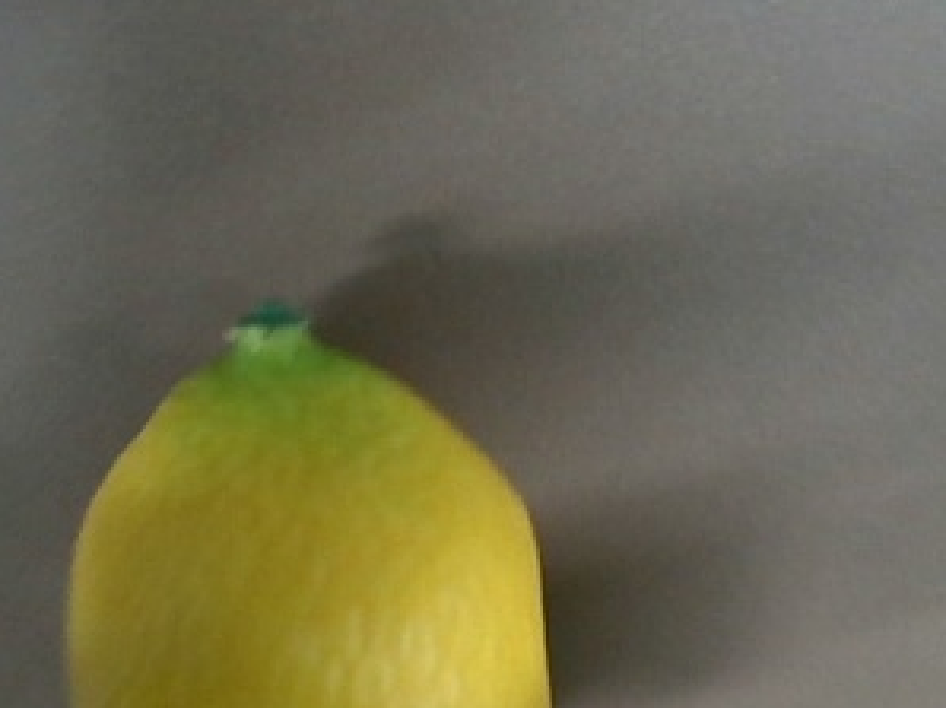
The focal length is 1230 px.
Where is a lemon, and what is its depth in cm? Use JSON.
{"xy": [303, 601], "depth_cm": 13.1}
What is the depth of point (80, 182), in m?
0.160
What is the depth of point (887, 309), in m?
0.163
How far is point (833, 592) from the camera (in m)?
0.181
